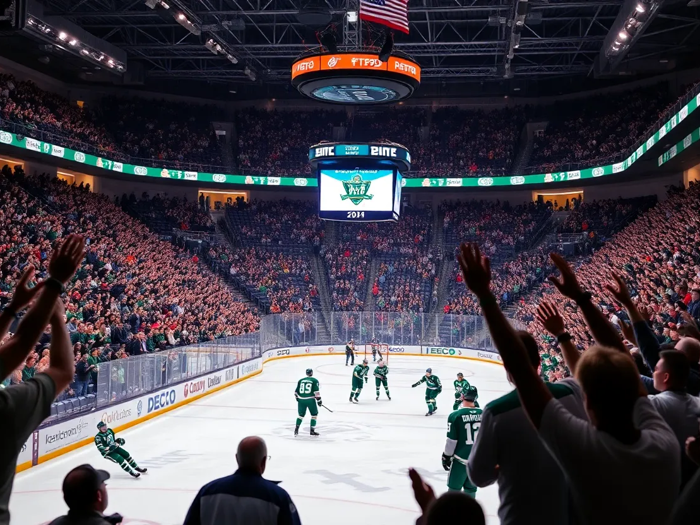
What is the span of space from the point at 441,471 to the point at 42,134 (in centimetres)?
2556

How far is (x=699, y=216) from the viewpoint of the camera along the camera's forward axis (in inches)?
905

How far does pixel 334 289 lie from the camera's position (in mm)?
42218

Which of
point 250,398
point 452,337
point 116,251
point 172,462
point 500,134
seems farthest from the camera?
point 500,134

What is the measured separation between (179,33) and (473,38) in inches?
608

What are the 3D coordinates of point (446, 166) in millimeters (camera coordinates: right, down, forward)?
(6510, -6448, 44816)

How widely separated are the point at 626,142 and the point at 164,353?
28.9 metres

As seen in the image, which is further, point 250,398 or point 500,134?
point 500,134

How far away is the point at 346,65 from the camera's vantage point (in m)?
23.3

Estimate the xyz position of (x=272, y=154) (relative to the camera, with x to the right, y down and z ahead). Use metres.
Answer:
(-5.39, -7.52, 46.15)

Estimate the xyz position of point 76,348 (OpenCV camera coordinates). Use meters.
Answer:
(-6.73, 2.10, 16.31)

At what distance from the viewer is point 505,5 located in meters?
27.0

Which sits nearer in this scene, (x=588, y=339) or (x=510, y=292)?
(x=588, y=339)

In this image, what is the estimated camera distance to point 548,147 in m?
43.1

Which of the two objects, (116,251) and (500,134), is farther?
(500,134)

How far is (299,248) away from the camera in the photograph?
1769 inches

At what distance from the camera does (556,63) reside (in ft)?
129

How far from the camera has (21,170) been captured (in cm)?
3007

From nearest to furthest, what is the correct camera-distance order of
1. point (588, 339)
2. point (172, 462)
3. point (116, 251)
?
point (172, 462) < point (588, 339) < point (116, 251)

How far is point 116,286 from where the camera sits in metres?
25.2

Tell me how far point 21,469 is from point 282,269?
3001cm

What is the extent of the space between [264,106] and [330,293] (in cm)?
1561

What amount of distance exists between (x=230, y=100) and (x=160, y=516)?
4140 cm
